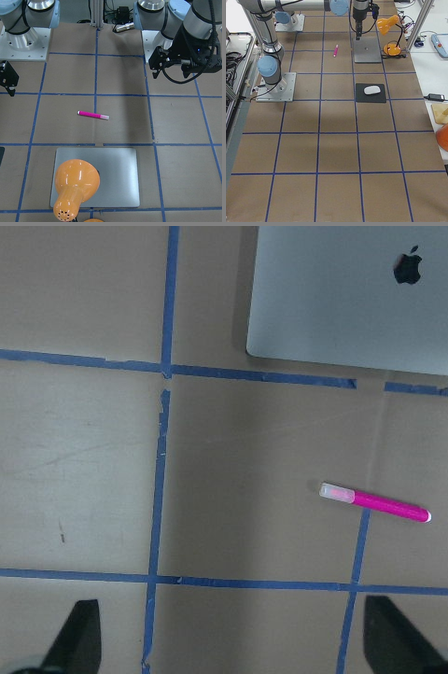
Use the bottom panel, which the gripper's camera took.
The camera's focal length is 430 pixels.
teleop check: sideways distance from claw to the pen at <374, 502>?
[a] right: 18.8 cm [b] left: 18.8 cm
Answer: a
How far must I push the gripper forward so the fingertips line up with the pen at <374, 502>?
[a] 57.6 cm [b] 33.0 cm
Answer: b
